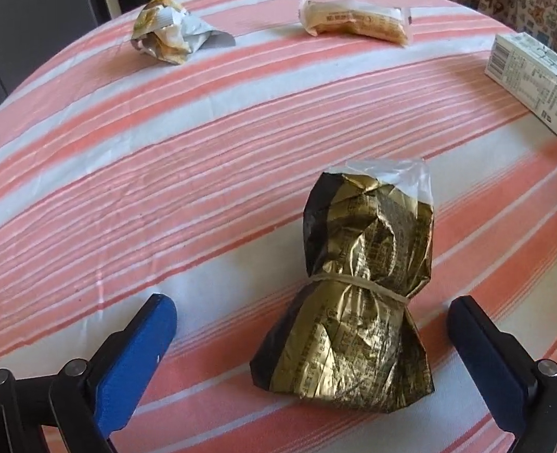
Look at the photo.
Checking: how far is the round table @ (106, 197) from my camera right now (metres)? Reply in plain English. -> The round table @ (106, 197) lies at roughly 0.147 m from the camera.
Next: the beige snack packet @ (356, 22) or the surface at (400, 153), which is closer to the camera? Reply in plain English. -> In the depth comparison of the beige snack packet @ (356, 22) and the surface at (400, 153), the closer one is the surface at (400, 153).
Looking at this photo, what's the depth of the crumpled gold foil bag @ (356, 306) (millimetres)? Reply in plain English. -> In camera coordinates, the crumpled gold foil bag @ (356, 306) has a depth of 81 mm.
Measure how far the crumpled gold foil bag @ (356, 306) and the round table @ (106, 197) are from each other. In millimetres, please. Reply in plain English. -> The real-world distance between the crumpled gold foil bag @ (356, 306) and the round table @ (106, 197) is approximately 131 mm.
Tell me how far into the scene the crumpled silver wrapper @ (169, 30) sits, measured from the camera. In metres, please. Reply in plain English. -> From where the picture was taken, the crumpled silver wrapper @ (169, 30) is about 0.179 m away.
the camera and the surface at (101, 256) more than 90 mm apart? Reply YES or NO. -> YES
